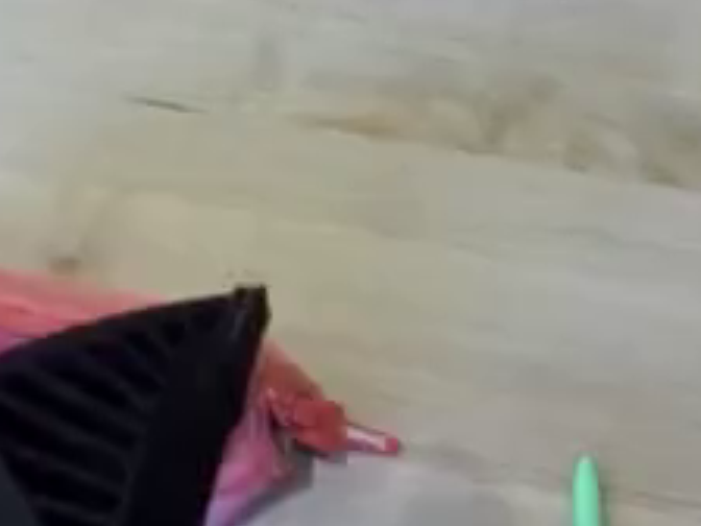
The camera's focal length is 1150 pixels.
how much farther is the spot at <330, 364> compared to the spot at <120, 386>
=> ~30.0 cm
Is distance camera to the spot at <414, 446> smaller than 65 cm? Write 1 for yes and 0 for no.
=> 1
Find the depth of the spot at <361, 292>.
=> ~47.0 cm
